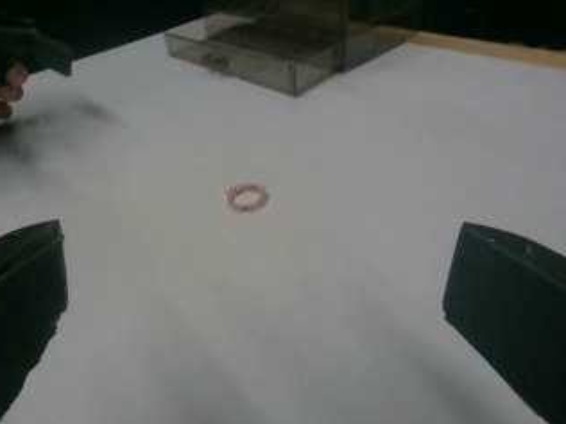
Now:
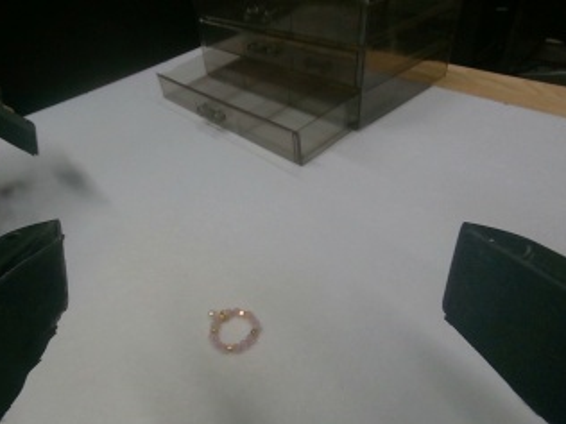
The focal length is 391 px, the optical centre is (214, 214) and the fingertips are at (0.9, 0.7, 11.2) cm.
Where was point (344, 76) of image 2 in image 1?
[331, 24]
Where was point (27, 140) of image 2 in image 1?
[63, 61]
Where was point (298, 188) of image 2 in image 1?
[294, 112]
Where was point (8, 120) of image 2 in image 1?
[45, 43]
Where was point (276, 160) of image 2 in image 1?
[273, 94]
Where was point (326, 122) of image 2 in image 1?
[315, 66]
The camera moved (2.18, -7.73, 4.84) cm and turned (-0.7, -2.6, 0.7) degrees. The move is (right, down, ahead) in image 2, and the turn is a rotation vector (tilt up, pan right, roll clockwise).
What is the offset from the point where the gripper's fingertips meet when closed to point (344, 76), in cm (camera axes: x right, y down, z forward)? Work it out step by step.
In image 1: (331, 24)
Lens distortion: small
Corrected for the turn = (331, 24) rotated by (0.7, 2.6, -0.7) degrees = (349, 14)
Parallax in y = 14 - 76 = -62 px
Pixels from centre = 14 - 214 = -200 px
Depth = (focal length × move down - pixels from centre × move ahead) / parallax = (391 × (-7.73) - (-200) × 4.84) / (-62) = (-3022.43 - (-968)) / (-62) = -2054.43 / (-62) = 33.1 cm
Right of the camera ≈ 11.1 cm
Down from the camera ≈ -11.8 cm
From the fingertips = (right, down, depth) - fingertips = (11.1, -11.8, 33.1) - (0.9, 0.7, 11.2) = (10.2, -12.5, 21.9) cm
Would the fingertips close on that exact spot? no
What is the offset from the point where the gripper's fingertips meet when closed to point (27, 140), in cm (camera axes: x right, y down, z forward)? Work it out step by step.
In image 1: (63, 61)
Lens distortion: small
Corrected for the turn = (63, 61) rotated by (0.7, 2.6, -0.7) degrees = (81, 60)
Parallax in y = 60 - 140 = -80 px
Pixels from centre = 60 - 214 = -154 px
Depth = (focal length × move down - pixels from centre × move ahead) / parallax = (391 × (-7.73) - (-154) × 4.84) / (-80) = (-3022.43 - (-745.36)) / (-80) = -2277.07 / (-80) = 28.5 cm
Right of the camera = (x - centre x) × depth / focal length = (27 - 214) × 28.5 / 391 = -13.6 cm
Down from the camera = (y - centre y) × depth / focal length = (140 - 214) × 28.5 / 391 = -5.4 cm
From the fingertips = (right, down, depth) - fingertips = (-13.6, -5.4, 28.5) - (0.9, 0.7, 11.2) = (-14.5, -6.1, 17.3) cm
Would the fingertips close on that exact spot? no
